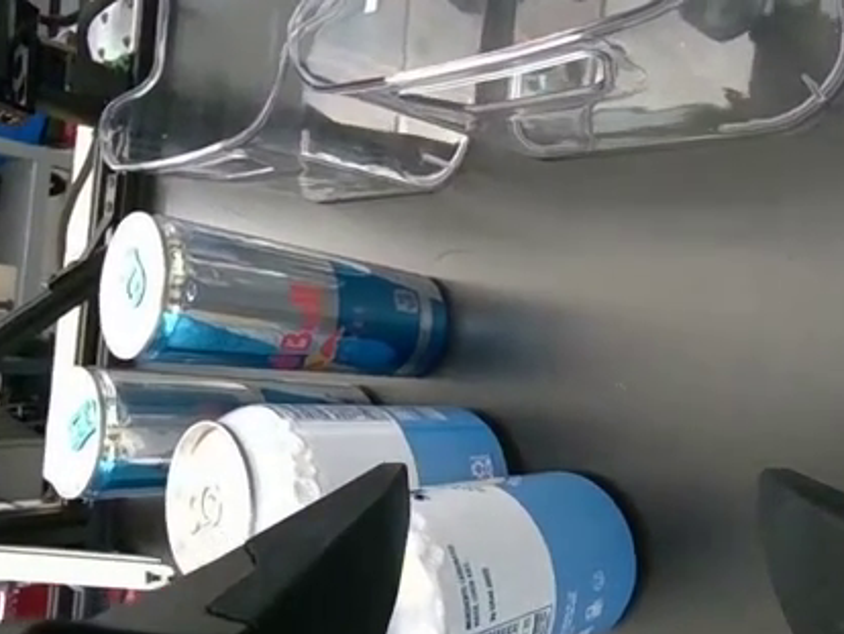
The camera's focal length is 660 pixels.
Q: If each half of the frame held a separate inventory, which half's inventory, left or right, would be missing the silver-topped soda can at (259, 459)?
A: right
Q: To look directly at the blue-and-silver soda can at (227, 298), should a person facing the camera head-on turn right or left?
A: right
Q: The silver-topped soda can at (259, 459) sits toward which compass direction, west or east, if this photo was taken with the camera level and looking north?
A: west
